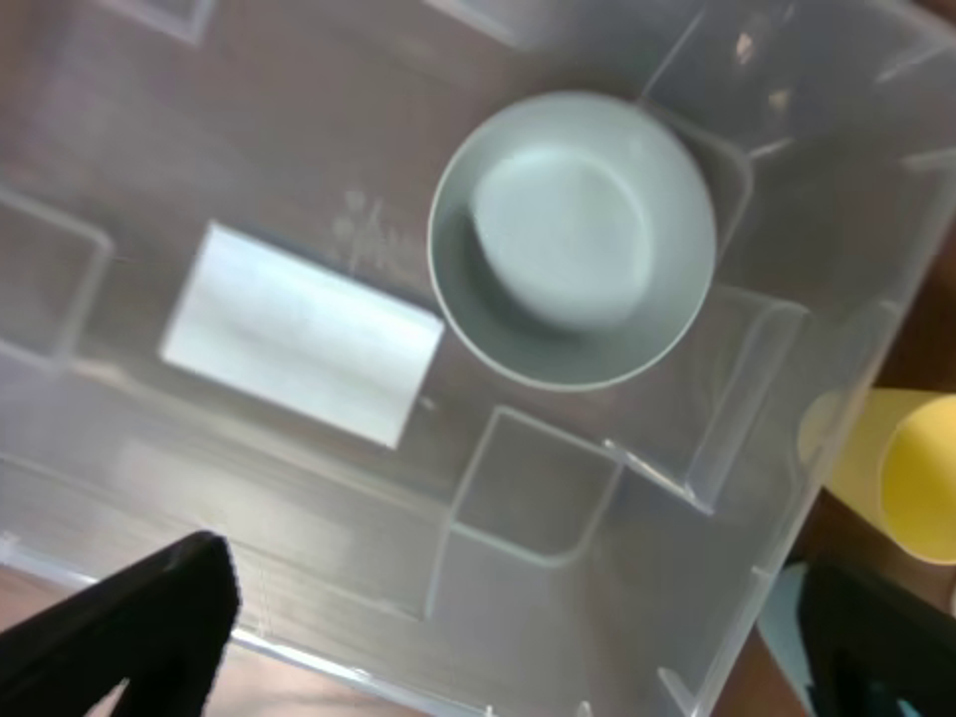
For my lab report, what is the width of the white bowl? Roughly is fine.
Roughly 12 centimetres.
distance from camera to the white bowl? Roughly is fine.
Roughly 33 centimetres.
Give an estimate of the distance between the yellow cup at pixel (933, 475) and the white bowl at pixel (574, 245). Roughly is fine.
Roughly 21 centimetres.
